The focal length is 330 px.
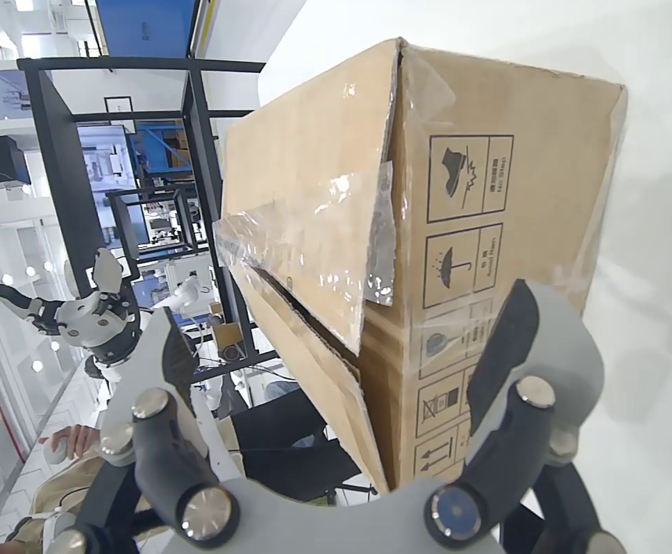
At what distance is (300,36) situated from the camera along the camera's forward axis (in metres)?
0.500

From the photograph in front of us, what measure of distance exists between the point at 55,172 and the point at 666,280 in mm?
968

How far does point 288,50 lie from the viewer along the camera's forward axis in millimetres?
544

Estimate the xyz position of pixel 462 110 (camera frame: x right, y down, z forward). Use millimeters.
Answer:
(48, -63, 122)

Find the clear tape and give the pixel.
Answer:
[302, 231]

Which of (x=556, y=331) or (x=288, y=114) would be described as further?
(x=288, y=114)

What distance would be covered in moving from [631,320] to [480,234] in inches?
5.54

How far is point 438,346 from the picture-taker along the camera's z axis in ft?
0.520

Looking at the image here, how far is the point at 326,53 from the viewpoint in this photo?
17.63 inches

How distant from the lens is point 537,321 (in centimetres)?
8.3

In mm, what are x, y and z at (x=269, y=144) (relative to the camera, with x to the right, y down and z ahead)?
(-47, -89, 225)

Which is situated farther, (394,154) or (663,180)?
(663,180)

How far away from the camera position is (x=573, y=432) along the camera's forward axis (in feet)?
0.238

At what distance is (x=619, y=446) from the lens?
0.221 m

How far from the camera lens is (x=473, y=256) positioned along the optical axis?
0.149 meters

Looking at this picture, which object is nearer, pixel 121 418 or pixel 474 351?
pixel 121 418

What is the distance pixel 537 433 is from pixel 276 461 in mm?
998

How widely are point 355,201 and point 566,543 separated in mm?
115
